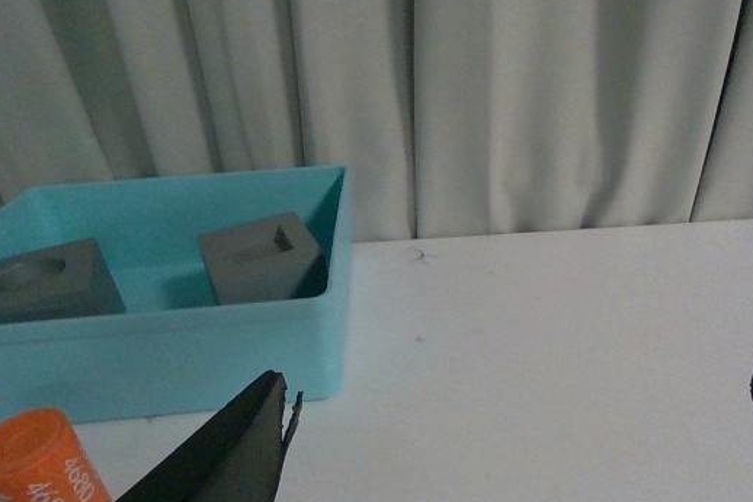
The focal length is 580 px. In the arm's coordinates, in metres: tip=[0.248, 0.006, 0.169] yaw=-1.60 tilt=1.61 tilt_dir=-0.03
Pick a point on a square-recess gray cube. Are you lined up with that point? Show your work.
Square-recess gray cube: at (266, 259)
Going straight down, the gripper lands: below the image
Error right in the image ≈ -0.162 m
Error up in the image ≈ 0.333 m
Image right, in the arm's axes = (cos(yaw), sin(yaw)) = (cos(-1.60), sin(-1.60)) = (-0.029, -1.000)
Image up, in the arm's axes = (-sin(yaw), cos(yaw)) = (1.000, -0.029)
Move = error right × image right + error up × image up = -0.162 × (-0.029, -1.000) + 0.333 × (1.000, -0.029) = (0.338, 0.152) m
Goal = tip + move = (0.248, 0.006) + (0.338, 0.152) = (0.586, 0.158) m
Distance to move = √(0.338² + 0.152²) = 0.371 m
Lined up (within 0.02 m)? 0.371 ≥ 0.02, so no
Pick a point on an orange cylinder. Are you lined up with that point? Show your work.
Orange cylinder: at (39, 475)
Going straight down, the gripper lands: below the image
Error right in the image ≈ -0.237 m
Error up in the image ≈ 0.141 m
Image right, in the arm's axes = (cos(yaw), sin(yaw)) = (cos(-1.60), sin(-1.60)) = (-0.029, -1.000)
Image up, in the arm's axes = (-sin(yaw), cos(yaw)) = (1.000, -0.029)
Move = error right × image right + error up × image up = -0.237 × (-0.029, -1.000) + 0.141 × (1.000, -0.029) = (0.148, 0.233) m
Goal = tip + move = (0.248, 0.006) + (0.148, 0.233) = (0.396, 0.239) m
Distance to move = √(0.148² + 0.233²) = 0.276 m
Lined up (within 0.02 m)? 0.276 ≥ 0.02, so no
